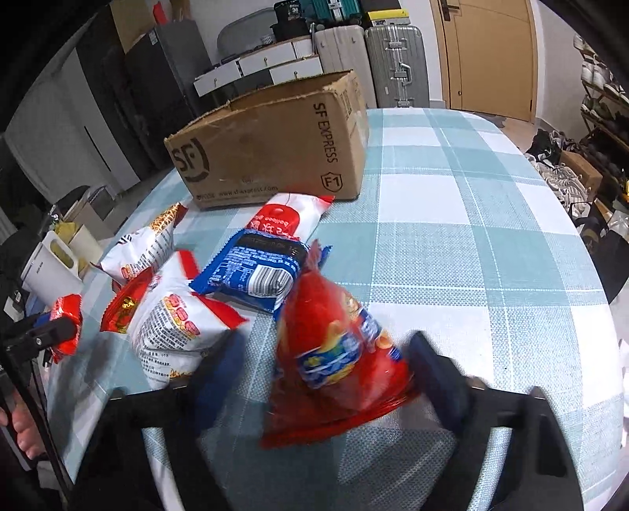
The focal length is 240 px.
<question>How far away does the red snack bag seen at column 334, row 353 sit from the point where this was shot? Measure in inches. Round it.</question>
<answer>3</answer>
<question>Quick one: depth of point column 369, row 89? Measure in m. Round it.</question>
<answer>1.22</answer>
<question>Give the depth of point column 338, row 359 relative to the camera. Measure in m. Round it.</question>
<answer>0.08</answer>
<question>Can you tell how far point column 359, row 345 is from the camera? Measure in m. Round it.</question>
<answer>0.09</answer>
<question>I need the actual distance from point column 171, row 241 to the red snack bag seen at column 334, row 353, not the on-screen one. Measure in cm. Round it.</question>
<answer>18</answer>
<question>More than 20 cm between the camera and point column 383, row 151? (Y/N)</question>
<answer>Y.</answer>
